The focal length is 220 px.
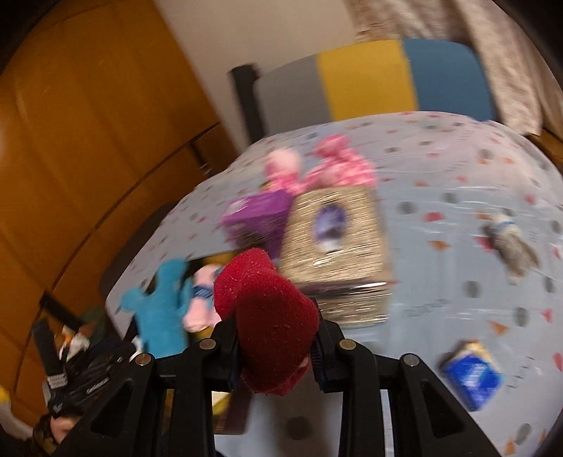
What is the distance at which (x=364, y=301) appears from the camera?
0.187 metres

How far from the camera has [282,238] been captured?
33.4 centimetres

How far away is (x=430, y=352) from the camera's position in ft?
0.600

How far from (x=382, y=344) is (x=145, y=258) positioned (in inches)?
28.24

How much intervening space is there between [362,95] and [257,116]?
0.614 meters

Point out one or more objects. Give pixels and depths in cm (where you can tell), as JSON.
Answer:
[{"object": "grey sock", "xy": [510, 246]}, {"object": "blue tissue pack", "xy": [472, 376]}, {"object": "red fuzzy sock", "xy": [269, 316], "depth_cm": 8.8}]

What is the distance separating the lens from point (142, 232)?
2.765ft

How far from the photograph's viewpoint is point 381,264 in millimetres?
184

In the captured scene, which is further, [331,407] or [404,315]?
[404,315]

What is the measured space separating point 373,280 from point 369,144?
1.722ft

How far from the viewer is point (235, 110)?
4.229 ft

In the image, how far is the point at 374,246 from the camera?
0.198 meters

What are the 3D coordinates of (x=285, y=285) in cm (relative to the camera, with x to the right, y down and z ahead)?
(0.4, 1.8, 9.4)

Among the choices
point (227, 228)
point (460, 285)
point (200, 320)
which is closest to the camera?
point (460, 285)

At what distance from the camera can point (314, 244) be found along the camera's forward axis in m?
0.224

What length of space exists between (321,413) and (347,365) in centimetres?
18.1

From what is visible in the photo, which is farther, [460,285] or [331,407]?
[460,285]

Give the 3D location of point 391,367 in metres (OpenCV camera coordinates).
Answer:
(0.045, 0.049, 0.068)
